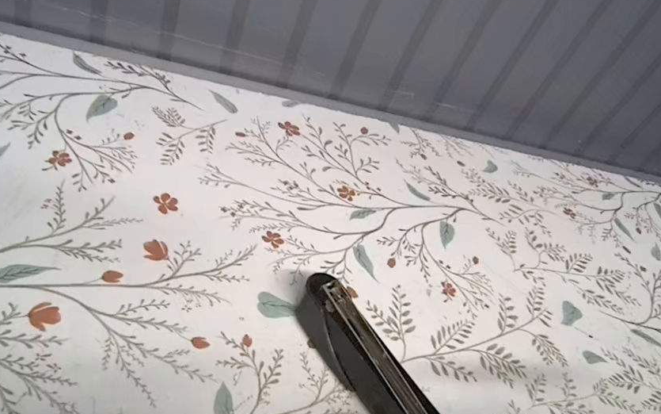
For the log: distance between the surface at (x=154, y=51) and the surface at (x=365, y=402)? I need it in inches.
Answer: 13.9 in.
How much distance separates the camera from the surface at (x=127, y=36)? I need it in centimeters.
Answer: 47.8 cm.
